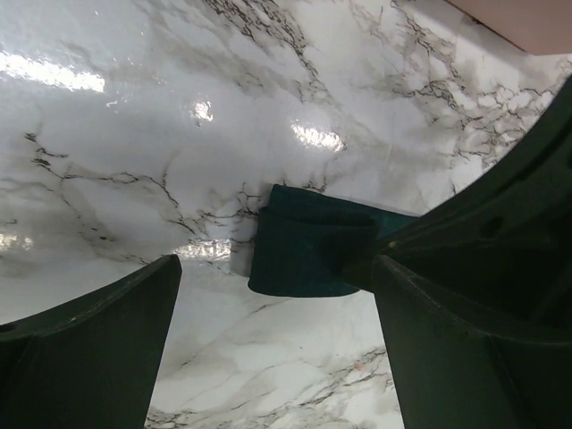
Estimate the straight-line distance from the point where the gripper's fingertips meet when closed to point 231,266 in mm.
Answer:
53

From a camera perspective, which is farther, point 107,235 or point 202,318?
point 202,318

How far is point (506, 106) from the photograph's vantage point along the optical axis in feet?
0.960

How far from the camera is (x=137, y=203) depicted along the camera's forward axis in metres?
0.162

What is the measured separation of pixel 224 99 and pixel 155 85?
0.033 metres

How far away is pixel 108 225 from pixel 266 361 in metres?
0.130

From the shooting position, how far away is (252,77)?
0.175 metres

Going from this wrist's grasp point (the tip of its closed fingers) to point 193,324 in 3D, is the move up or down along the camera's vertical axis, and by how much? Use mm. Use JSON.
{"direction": "down", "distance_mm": 40}

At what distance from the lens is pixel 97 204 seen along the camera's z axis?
0.504ft

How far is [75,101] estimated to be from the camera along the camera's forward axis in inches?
5.53

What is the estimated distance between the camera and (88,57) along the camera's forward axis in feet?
0.457

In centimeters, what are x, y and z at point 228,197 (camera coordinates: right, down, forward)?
(-3.2, -1.1, 18.4)

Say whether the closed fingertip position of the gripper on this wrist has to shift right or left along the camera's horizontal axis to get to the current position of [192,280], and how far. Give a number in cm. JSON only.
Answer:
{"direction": "left", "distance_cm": 4.4}

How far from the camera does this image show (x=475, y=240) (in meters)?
0.122

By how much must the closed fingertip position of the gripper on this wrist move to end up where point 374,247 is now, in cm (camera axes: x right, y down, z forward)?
(4.7, -0.5, 1.5)

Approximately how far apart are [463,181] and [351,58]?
150mm

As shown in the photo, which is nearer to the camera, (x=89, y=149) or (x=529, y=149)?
(x=529, y=149)

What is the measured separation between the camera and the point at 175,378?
194 millimetres

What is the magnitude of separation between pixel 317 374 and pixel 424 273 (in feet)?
0.471

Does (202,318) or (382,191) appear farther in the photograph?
(382,191)

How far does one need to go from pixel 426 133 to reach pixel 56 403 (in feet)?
0.826

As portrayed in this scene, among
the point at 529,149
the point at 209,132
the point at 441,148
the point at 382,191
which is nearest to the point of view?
the point at 529,149

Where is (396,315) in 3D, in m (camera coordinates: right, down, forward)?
(0.036, 0.032, 0.116)

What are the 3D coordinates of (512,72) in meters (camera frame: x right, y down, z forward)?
(0.185, -0.120, 0.286)

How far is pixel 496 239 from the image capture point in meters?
0.114

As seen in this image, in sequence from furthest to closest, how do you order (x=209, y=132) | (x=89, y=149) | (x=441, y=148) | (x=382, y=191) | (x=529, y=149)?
(x=441, y=148)
(x=382, y=191)
(x=209, y=132)
(x=89, y=149)
(x=529, y=149)

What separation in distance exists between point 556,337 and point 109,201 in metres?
0.161
